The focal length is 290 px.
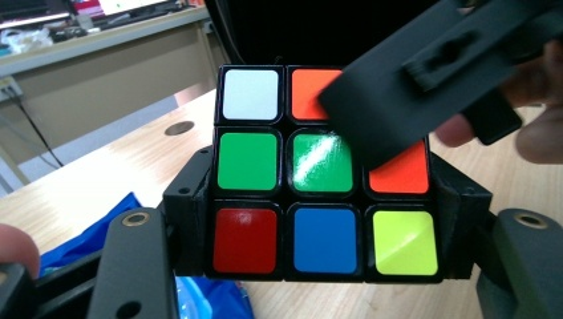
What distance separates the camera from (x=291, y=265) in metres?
0.08

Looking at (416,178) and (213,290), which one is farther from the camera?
(213,290)

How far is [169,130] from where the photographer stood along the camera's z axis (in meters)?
0.47

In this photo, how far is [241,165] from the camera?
0.268 ft

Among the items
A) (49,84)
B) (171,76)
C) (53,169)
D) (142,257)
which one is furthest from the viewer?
(171,76)

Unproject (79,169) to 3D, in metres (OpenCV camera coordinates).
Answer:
(-0.289, 0.016, 0.411)

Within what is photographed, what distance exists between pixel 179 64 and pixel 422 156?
72.66 inches

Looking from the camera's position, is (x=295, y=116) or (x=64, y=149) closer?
(x=295, y=116)

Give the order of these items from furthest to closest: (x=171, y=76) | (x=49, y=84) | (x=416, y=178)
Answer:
(x=171, y=76) > (x=49, y=84) > (x=416, y=178)

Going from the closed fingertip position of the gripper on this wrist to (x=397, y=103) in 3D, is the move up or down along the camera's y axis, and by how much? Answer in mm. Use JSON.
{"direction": "up", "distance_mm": 24}

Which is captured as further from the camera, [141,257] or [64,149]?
[64,149]

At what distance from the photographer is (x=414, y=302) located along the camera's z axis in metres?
0.18

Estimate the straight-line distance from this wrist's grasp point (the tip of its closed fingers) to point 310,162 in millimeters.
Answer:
31

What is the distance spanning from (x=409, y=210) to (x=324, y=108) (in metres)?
0.04

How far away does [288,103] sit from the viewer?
8.4 cm

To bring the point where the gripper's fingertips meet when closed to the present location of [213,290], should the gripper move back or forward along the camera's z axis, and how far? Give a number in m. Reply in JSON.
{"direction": "forward", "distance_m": 0.084}

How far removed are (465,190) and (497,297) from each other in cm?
2.4

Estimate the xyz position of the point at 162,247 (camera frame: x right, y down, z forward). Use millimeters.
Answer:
(-25, 19, 60)

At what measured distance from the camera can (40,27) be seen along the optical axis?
133.2 centimetres

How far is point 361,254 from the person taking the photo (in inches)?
3.00

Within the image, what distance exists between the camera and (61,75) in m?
1.28

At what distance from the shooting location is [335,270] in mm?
75

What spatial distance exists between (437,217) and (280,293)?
15.2cm

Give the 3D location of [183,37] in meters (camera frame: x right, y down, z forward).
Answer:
(-0.567, -0.715, 1.695)

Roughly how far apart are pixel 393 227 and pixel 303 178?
0.03m

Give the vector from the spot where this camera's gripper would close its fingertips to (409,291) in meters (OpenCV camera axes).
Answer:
(0.074, 0.080, 0.073)
